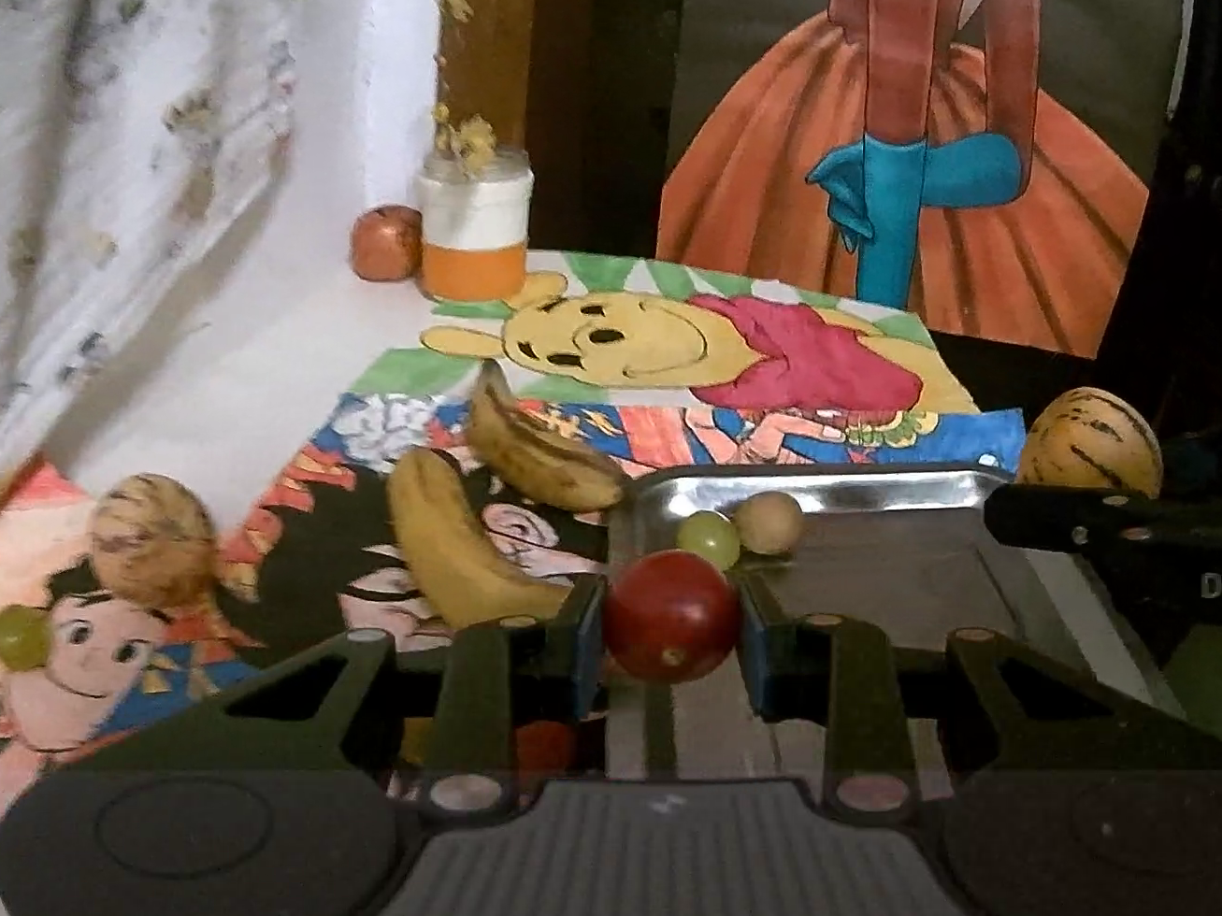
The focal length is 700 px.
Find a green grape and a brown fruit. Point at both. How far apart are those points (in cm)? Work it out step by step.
Green grape: pixel (707, 533), depth: about 27.1 cm
Brown fruit: pixel (384, 237), depth: about 48.7 cm
Offset across the image: about 29.7 cm
Depth offset = 48.7 - 27.1 = 21.6 cm
Distance = sqrt(offset across the image^2 + depth offset^2) = sqrt(29.7^2 + 21.6^2) = 36.7 cm
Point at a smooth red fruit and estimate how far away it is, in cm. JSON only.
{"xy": [670, 617], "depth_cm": 12.7}
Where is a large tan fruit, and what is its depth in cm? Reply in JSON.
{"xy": [1085, 439], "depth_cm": 18.6}
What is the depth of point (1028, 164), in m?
0.686
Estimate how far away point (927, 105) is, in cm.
66.9
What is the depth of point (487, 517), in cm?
29.0
